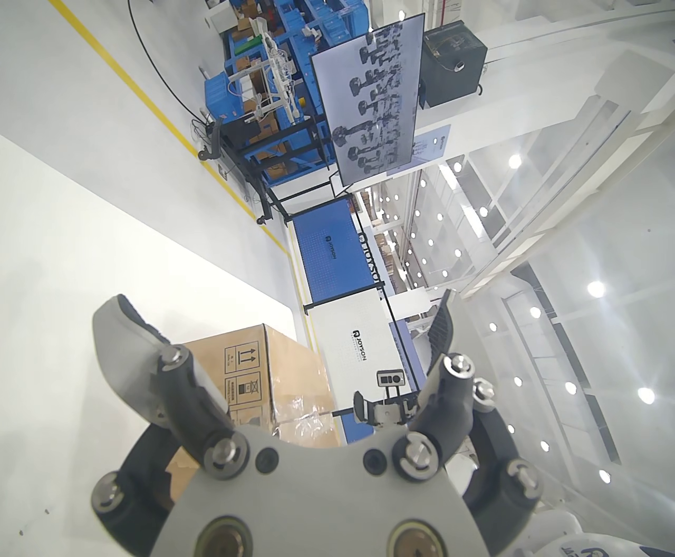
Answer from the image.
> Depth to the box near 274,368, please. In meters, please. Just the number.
0.306
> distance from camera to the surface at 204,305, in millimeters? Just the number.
473
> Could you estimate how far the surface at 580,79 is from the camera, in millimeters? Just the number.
2795
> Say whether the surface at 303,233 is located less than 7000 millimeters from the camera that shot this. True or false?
True.
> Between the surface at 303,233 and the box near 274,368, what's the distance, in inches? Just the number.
141.6
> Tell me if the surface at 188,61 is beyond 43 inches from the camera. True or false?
True.
